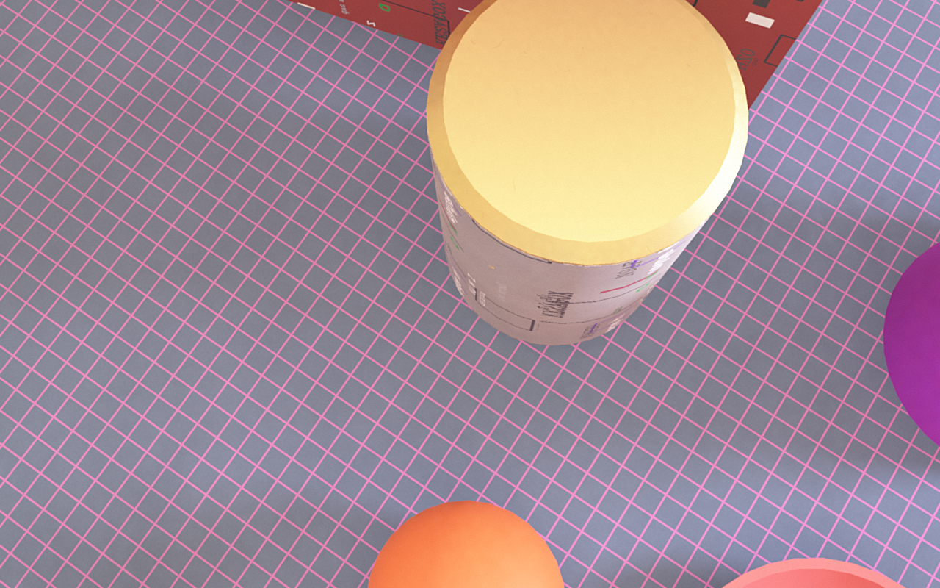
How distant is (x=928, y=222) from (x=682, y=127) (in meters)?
0.156

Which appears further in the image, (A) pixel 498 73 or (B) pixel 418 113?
(B) pixel 418 113

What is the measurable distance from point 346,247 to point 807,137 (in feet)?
0.553

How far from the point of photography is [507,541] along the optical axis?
236mm

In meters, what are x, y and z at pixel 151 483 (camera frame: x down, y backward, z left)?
(0.062, -0.288, 0.105)

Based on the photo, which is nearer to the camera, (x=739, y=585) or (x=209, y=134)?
(x=739, y=585)

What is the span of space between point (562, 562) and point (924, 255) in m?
0.158

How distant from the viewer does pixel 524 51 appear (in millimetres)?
201

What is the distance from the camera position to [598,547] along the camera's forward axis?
281mm

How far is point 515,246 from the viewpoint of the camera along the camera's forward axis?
194 millimetres

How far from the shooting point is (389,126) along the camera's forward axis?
1.036 feet

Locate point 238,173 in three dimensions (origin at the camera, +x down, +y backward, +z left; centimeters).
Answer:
(-4.3, -31.2, 8.3)

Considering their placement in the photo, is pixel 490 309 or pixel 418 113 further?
pixel 418 113

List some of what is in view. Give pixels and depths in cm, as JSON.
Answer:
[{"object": "can", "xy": [578, 156], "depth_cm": 19.5}]

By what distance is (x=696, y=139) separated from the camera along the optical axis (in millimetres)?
195

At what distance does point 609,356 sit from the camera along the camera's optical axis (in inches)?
11.62

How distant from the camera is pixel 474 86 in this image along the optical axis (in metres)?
0.199

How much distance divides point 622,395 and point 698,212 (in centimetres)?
11.2
